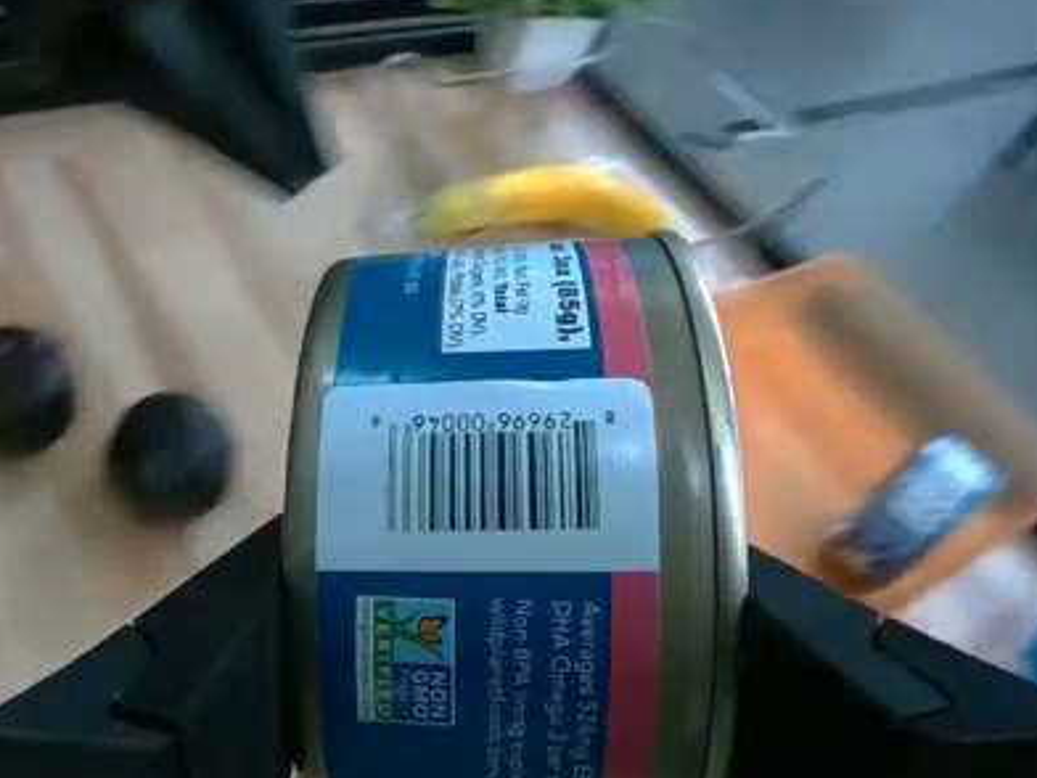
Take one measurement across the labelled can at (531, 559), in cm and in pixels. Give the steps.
Physical span ≈ 4.4 cm
Edge pixels: (287, 559), (744, 559)
Span in pixels = 744 - 287 = 457 px
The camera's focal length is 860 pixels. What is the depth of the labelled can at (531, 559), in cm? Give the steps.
Distance = focal length × physical span / span in pixels = 860 × 4.4 / 457 = 8.3 cm
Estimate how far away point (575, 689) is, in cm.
8.2
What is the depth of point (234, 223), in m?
0.52
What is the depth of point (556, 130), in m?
0.66
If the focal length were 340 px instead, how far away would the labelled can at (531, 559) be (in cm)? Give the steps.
Distance = focal length × physical span / span in pixels = 340 × 4.4 / 457 = 3.3 cm
